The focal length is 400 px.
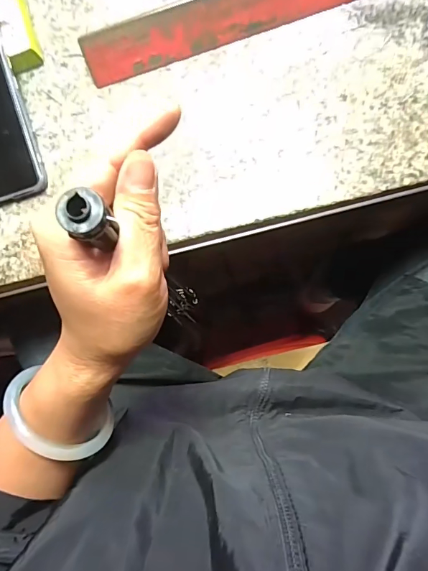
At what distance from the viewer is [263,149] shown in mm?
338

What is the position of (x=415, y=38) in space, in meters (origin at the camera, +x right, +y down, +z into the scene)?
(0.160, -0.194, 0.335)

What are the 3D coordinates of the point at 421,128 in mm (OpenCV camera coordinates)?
(164, -122, 325)

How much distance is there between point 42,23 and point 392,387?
490 millimetres

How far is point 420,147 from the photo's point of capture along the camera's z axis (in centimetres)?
32.3

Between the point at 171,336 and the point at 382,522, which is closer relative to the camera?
the point at 382,522

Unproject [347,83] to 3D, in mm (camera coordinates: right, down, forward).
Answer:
(107, -160, 337)

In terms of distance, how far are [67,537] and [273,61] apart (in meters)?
0.373

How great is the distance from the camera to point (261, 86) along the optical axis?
0.346 meters

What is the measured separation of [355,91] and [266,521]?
0.322 meters

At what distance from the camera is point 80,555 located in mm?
196

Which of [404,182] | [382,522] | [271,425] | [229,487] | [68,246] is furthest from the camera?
[271,425]

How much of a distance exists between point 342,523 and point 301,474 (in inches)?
2.13

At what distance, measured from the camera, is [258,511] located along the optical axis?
21.0 centimetres

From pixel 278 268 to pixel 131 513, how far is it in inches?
33.98

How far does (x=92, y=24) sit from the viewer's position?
373 millimetres

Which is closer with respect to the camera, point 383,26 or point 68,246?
point 68,246

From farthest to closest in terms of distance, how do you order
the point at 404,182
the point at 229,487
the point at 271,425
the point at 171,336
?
the point at 171,336, the point at 271,425, the point at 404,182, the point at 229,487

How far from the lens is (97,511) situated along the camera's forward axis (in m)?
0.224

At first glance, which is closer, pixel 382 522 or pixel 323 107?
pixel 382 522

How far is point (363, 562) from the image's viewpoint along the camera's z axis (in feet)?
0.580

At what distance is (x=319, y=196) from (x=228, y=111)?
0.105 meters

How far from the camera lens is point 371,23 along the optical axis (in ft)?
1.121
